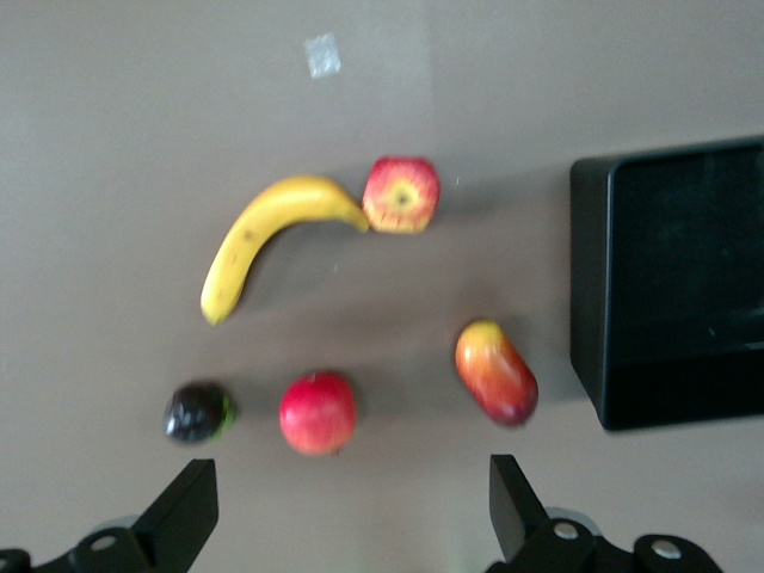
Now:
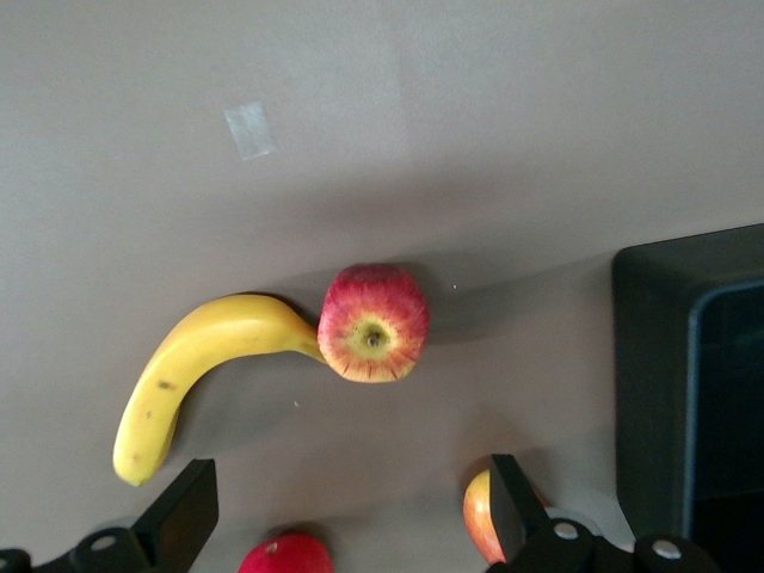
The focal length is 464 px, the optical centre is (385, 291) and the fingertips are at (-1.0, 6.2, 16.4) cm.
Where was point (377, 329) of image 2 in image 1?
[405, 192]
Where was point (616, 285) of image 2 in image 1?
[572, 185]
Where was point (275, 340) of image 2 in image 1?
[330, 207]
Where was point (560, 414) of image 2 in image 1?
[530, 288]
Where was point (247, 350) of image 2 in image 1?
[309, 214]
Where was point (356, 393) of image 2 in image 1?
[380, 262]
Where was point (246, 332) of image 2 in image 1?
[310, 198]
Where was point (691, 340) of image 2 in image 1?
[609, 195]
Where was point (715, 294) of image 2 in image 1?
[624, 162]
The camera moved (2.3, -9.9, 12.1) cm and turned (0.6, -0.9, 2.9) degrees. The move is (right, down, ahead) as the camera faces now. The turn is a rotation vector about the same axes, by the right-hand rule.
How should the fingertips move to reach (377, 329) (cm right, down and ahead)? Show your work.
Same point in image 1: (405, 192)
Lens distortion: small
Without the rotation = (405, 192) rotated by (-0.6, 0.9, -2.9) degrees = (407, 196)
Parallax in y = 196 - 329 = -133 px
Pixels from centre = 196 - 291 = -95 px
Depth = (focal length × move down - pixels from centre × move ahead) / parallax = (464 × (-9.9) - (-95) × 12.1) / (-133) = (-4593.6 - (-1149.5)) / (-133) = -3444.1 / (-133) = 25.9 cm
Right of the camera = (x - centre x) × depth / focal length = (377 - 385) × 25.9 / 464 = -0.4 cm
Down from the camera = (y - centre y) × depth / focal length = (329 - 291) × 25.9 / 464 = 2.1 cm
Offset = (right, down, depth) - fingertips = (-0.4, 2.1, 25.9) - (-1.0, 6.2, 16.4) = (0.6, -4.1, 9.5) cm
Between the fingers? no
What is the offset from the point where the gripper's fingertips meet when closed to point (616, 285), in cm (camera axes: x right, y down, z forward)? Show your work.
Same point in image 1: (572, 185)
Lens distortion: small
Without the rotation = (572, 185) rotated by (-0.6, 0.9, -2.9) degrees = (575, 180)
Parallax in y = 180 - 285 = -105 px
Pixels from centre = 180 - 291 = -111 px
Depth = (focal length × move down - pixels from centre × move ahead) / parallax = (464 × (-9.9) - (-111) × 12.1) / (-105) = (-4593.6 - (-1343.1)) / (-105) = -3250.5 / (-105) = 31.0 cm
Right of the camera = (x - centre x) × depth / focal length = (616 - 385) × 31.0 / 464 = 15.4 cm
Down from the camera = (y - centre y) × depth / focal length = (285 - 291) × 31.0 / 464 = -0.4 cm
Offset = (right, down, depth) - fingertips = (15.4, -0.4, 31.0) - (-1.0, 6.2, 16.4) = (16.4, -6.6, 14.6) cm
Between the fingers? no
